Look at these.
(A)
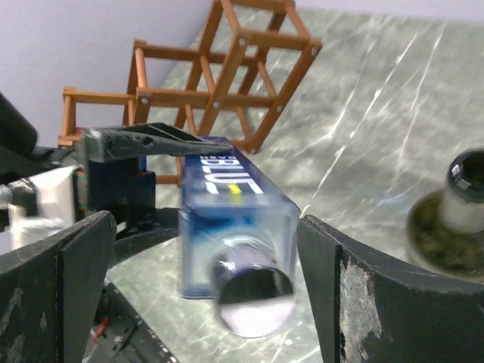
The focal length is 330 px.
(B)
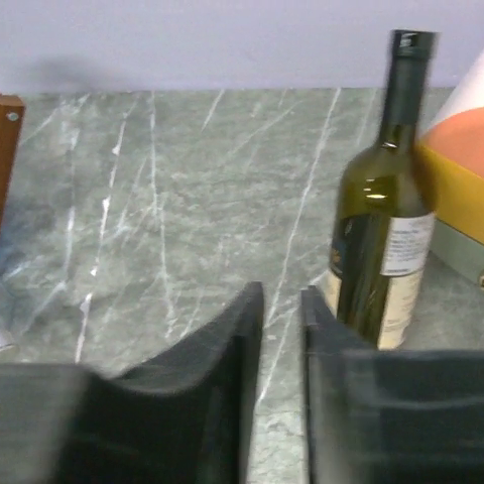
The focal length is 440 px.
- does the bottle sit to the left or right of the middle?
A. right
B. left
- A
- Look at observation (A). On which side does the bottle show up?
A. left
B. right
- B
